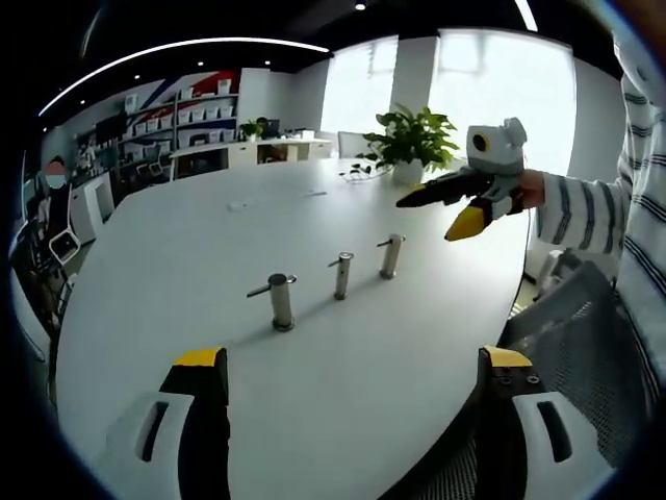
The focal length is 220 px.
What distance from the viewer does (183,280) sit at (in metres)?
0.259

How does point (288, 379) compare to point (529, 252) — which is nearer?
point (288, 379)

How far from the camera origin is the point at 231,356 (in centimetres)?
18.4

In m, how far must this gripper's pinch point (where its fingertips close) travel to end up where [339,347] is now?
0.110

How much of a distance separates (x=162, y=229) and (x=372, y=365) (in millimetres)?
512

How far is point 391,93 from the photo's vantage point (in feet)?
7.866

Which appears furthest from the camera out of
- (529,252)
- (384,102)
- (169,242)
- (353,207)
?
(384,102)

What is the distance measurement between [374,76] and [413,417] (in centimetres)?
386.2

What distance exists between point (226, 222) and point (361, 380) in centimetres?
41.6

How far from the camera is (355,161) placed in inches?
51.89

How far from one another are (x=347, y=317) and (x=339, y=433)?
13.9cm

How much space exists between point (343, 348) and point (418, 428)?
0.377 feet

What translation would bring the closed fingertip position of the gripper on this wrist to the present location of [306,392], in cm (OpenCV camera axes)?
(-4.2, 6.6, 5.3)

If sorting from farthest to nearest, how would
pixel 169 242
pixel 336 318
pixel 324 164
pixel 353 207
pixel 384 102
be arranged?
pixel 384 102 → pixel 324 164 → pixel 353 207 → pixel 169 242 → pixel 336 318

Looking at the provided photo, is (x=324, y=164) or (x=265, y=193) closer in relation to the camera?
(x=265, y=193)

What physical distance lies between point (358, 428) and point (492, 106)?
273.7cm

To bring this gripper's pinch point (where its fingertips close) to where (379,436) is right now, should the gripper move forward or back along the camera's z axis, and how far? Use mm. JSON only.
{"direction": "forward", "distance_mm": 22}

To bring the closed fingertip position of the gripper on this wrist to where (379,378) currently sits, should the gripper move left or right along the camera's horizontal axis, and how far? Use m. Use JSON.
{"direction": "right", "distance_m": 0.026}

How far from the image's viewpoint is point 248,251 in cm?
34.5

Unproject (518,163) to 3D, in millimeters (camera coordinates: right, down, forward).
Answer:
(212, -114, 195)

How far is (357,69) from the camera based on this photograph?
2.775 metres

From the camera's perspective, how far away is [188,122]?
3201 millimetres

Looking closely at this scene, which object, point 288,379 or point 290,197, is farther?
point 290,197

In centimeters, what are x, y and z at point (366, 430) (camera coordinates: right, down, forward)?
(1.5, 14.9, 14.2)

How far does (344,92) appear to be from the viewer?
3.146 metres

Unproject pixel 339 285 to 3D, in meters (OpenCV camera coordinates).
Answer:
(-0.011, 0.038, 0.269)

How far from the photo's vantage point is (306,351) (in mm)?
208
